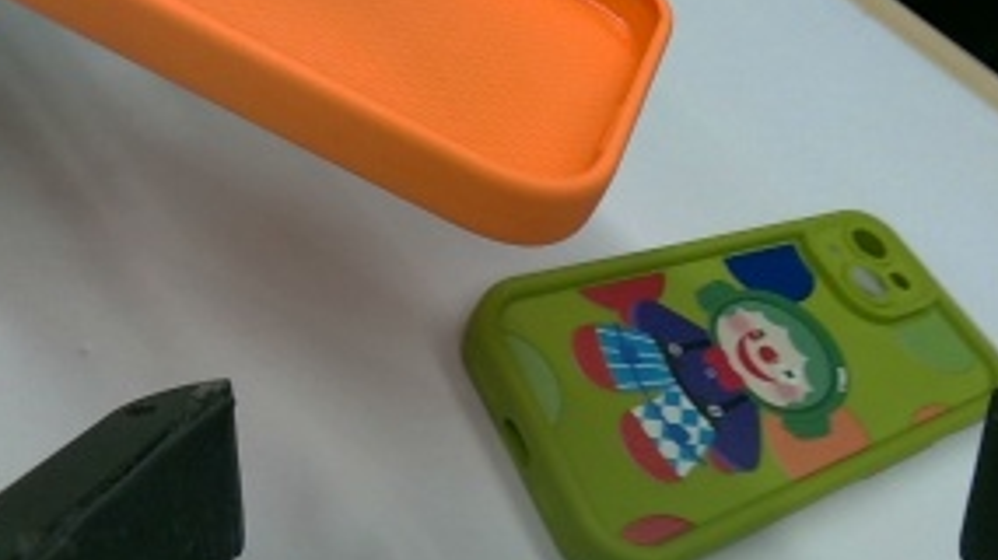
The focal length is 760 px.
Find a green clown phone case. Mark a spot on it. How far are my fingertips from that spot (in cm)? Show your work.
Where the fingertips would meet: pixel (585, 408), depth ≈ 11.2 cm
Green clown phone case: pixel (712, 376), depth ≈ 18.2 cm
Ahead = object depth - fingertip depth = 18.2 - 11.2 = 7.0 cm
Right of the fingertips ≈ 3.6 cm
Down from the fingertips ≈ -0.2 cm
Straight-line distance = √(ahead² + right² + down²) = √(7.0² + 3.6² + (-0.2)²) = 7.9 cm
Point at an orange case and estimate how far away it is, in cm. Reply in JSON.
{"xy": [439, 54], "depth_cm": 13.0}
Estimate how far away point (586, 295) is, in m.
0.185
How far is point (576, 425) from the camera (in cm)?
16.2
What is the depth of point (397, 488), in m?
0.155
